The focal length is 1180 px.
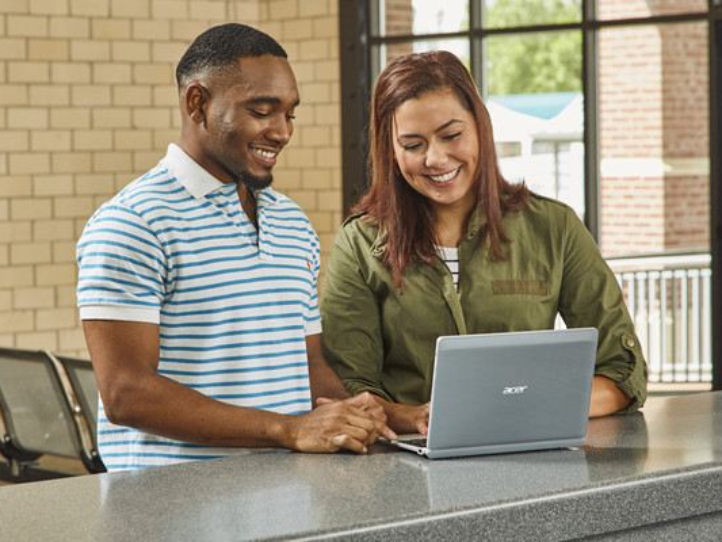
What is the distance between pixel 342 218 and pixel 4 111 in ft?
6.50

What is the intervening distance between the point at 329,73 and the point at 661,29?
74.3 inches

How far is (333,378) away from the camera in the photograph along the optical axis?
2.33 m

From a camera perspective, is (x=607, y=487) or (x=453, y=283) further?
(x=453, y=283)

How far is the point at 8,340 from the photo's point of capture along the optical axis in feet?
21.4

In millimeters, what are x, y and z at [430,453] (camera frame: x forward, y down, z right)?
(1981, 307, 116)

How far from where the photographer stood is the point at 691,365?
253 inches

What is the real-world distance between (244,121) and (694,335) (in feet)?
15.6

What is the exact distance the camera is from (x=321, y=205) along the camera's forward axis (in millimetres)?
6921

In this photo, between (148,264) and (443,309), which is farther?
(443,309)

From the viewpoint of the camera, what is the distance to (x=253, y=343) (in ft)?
6.83

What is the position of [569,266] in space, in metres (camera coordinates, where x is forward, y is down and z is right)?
(2.48, -0.01, 0.44)

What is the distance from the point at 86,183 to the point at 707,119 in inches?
135

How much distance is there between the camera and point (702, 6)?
20.0 ft

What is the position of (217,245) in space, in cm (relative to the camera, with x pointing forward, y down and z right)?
(208, -4, -25)

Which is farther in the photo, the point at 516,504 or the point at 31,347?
the point at 31,347

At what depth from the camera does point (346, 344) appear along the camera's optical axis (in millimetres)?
2396

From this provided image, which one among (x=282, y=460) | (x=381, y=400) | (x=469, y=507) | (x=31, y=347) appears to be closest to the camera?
(x=469, y=507)

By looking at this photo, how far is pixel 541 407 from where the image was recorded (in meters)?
1.99

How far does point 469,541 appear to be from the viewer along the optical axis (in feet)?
5.50

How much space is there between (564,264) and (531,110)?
14.1ft

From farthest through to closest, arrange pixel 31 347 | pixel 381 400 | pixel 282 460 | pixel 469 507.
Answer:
1. pixel 31 347
2. pixel 381 400
3. pixel 282 460
4. pixel 469 507

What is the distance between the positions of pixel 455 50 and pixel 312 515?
5.45 metres
